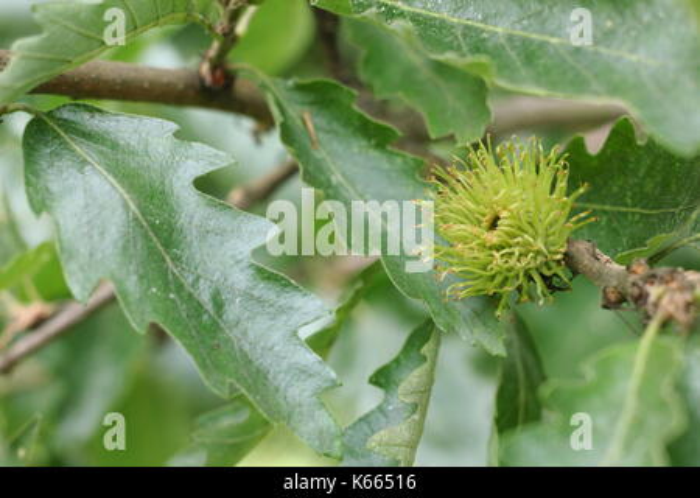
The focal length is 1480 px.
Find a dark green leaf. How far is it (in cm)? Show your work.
Location: (178, 257)
Opposite edges: (47, 114), (336, 453)
Size in the image = √((336 - 47)² + (453 - 114)²) = 445 px
True size ≈ 8.0 cm
Depth = focal length · true size / size in the image = 1480 · 8.0 / 445 = 26.6 cm
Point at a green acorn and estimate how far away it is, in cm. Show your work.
Location: (506, 221)
Opposite edges: (498, 313), (515, 140)
Size in the image = √((515 - 498)² + (313 - 140)²) = 174 px
True size ≈ 3.2 cm
Depth = focal length · true size / size in the image = 1480 · 3.2 / 174 = 27.2 cm
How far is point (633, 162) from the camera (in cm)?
28.6
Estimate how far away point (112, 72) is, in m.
0.299
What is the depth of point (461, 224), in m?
0.271
